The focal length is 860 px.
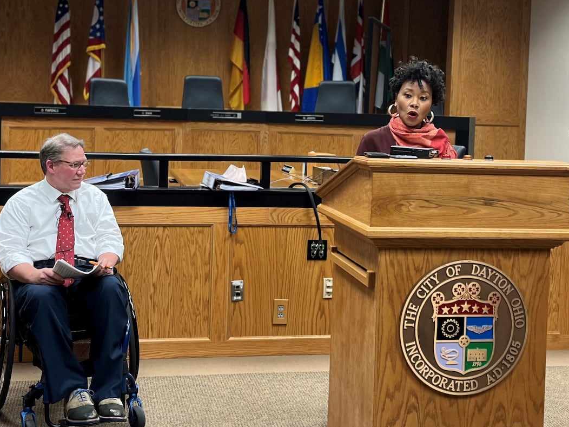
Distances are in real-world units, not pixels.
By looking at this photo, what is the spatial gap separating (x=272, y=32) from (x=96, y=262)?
28.0 ft

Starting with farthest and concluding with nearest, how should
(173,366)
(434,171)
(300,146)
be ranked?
(300,146), (173,366), (434,171)

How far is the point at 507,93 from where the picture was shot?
11367 millimetres

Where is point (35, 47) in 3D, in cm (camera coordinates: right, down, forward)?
(-321, -214, 1109)

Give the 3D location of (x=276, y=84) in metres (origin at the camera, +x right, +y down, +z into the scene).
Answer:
(-0.10, -1.70, 11.31)

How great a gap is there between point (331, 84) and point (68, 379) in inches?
253

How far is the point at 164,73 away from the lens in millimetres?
11457

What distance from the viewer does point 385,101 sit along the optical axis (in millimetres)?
11006

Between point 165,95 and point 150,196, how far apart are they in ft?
26.4

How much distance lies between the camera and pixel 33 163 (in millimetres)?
7012

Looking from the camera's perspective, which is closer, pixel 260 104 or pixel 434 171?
pixel 434 171

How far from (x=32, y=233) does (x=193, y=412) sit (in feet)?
2.80

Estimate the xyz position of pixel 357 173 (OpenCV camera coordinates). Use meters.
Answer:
(0.19, -0.10, 2.21)

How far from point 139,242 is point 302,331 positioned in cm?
83

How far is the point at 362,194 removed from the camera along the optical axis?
2.16m

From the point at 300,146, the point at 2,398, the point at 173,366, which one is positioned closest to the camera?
the point at 2,398

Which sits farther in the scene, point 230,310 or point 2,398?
point 230,310

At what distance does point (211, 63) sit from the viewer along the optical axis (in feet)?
38.0

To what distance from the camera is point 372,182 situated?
2059 mm

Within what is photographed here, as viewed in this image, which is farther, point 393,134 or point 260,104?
point 260,104

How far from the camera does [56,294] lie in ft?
9.29

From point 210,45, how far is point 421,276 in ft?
32.2

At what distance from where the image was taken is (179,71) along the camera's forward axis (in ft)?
37.8
